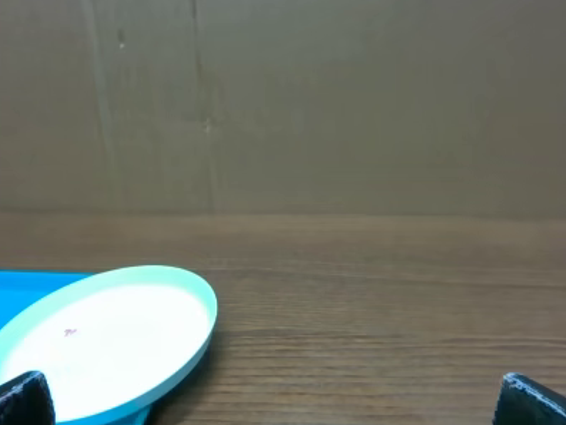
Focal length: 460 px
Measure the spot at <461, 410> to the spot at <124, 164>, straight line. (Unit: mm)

515 mm.

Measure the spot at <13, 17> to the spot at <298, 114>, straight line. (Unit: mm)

385 mm.

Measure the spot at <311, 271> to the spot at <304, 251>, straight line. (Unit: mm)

45 mm.

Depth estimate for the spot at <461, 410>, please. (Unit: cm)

31.4 cm.

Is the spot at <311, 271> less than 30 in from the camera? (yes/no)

Yes.

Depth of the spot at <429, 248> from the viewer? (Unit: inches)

20.8 in.

